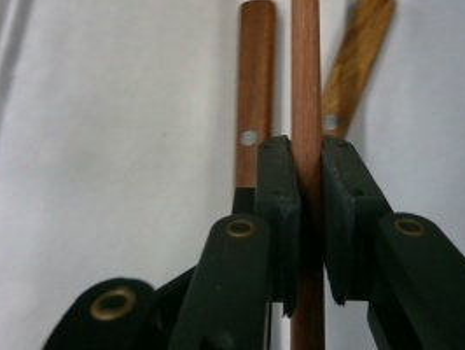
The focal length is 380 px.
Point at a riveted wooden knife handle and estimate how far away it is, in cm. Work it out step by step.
Location: (256, 9)
Edges: (239, 93), (272, 94)
Size in pixels = sqrt((272 - 239)^2 + (94 - 93)^2) = 33 px
True size: about 1.3 cm
Depth = focal length * true size / size in pixels = 380 * 1.3 / 33 = 15.0 cm
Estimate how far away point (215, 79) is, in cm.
16.3
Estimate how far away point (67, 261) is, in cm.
14.9
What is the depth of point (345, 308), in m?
0.126
